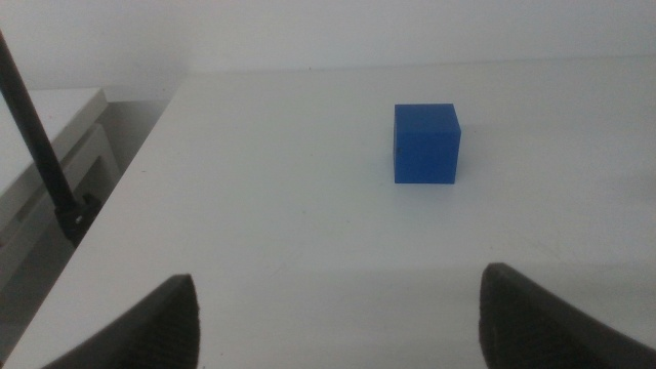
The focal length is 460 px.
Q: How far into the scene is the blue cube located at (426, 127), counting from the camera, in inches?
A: 13.9 in.
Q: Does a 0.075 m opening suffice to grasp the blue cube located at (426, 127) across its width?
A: Yes
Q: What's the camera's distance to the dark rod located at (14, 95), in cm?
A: 37.9 cm or so.
